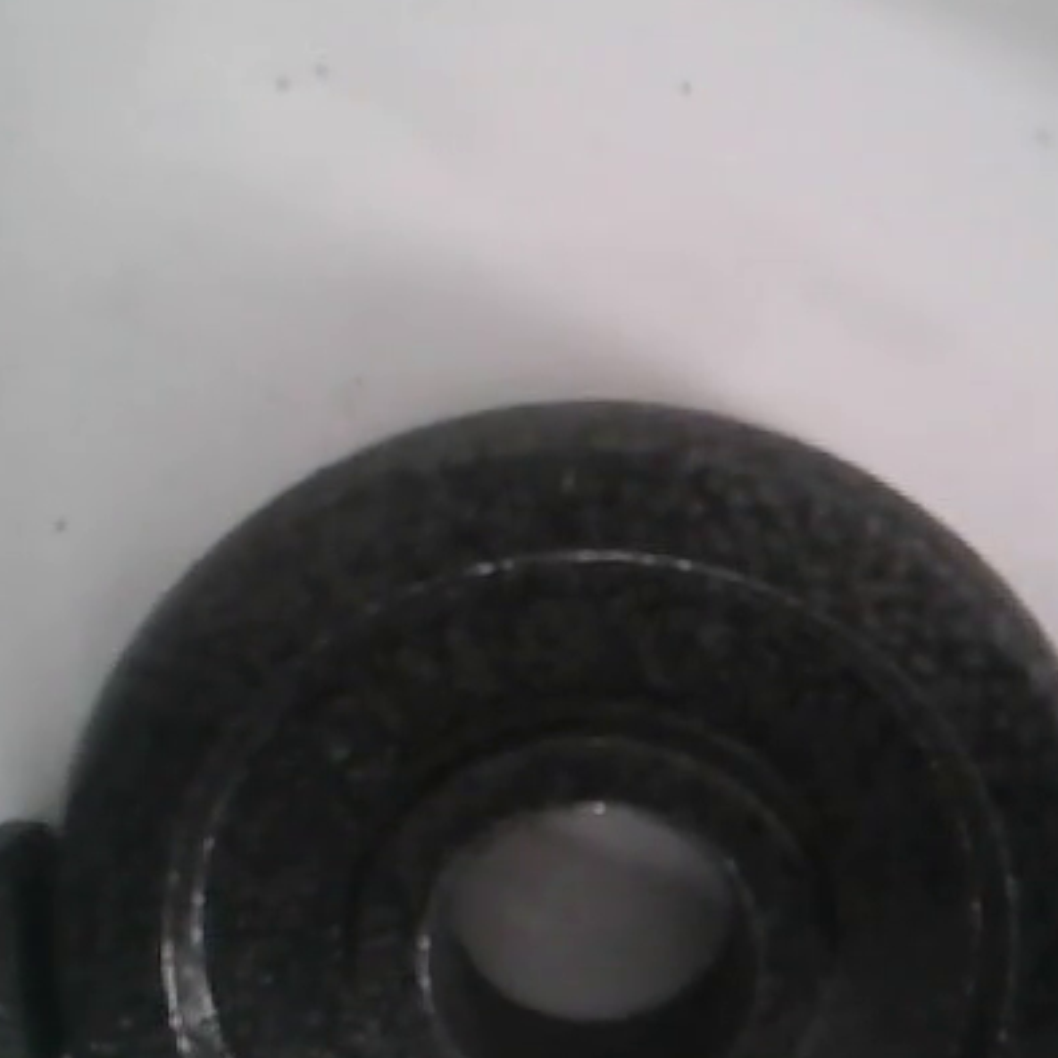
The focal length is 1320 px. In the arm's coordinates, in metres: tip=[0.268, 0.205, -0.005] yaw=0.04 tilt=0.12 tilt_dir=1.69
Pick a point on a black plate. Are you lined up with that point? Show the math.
Black plate: at (603, 678)
Spot straight below the gripper: (616, 918)
Gap right in the picture ≈ -0.001 m
Gap up in the picture ≈ 0.027 m
Picture right, in the arm's axes = (cos(yaw), sin(yaw)) = (cos(0.04), sin(0.04)) = (0.999, 0.040)
Picture up, in the arm's axes = (-sin(yaw), cos(yaw)) = (-0.040, 0.999)
Move = gap right × picture right + gap up × picture up = -0.001 × (0.999, 0.040) + 0.027 × (-0.040, 0.999) = (-0.002, 0.027) m
Target = tip + move = (0.268, 0.205) + (-0.002, 0.027) = (0.266, 0.232) m
Distance to move = √((-0.002)² + 0.027²) = 0.027 m
Lined up (within 0.02 m)? 0.027 ≥ 0.02, so no
